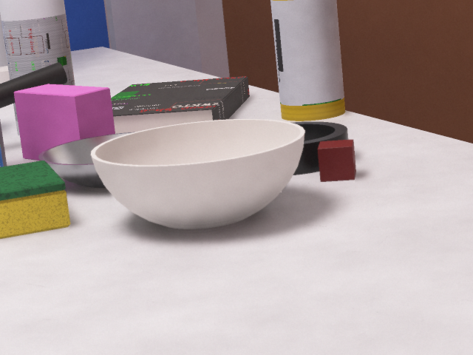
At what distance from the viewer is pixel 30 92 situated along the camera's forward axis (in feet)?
3.581

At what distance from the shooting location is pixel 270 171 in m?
0.793

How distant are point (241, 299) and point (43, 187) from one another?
23.3 cm

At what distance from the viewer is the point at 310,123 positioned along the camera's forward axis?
102.5cm

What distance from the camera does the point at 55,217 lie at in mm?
856

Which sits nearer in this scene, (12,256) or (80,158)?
(12,256)

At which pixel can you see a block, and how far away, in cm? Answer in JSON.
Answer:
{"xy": [336, 160], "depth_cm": 91.3}

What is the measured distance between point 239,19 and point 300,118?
0.865m

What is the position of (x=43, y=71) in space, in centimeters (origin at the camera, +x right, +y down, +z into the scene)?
(-18.7, -10.3, 117.4)

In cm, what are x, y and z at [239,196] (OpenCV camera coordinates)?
(0.2, 1.2, 79.1)

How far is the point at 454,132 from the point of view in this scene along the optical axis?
144.6 cm

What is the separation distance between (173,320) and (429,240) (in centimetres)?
18.3

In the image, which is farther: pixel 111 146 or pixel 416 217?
pixel 111 146

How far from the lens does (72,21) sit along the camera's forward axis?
1.948 meters

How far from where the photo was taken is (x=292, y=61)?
3.794ft

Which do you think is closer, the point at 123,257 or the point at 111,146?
the point at 123,257

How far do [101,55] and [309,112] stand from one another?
0.753 m

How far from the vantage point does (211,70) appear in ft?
14.828
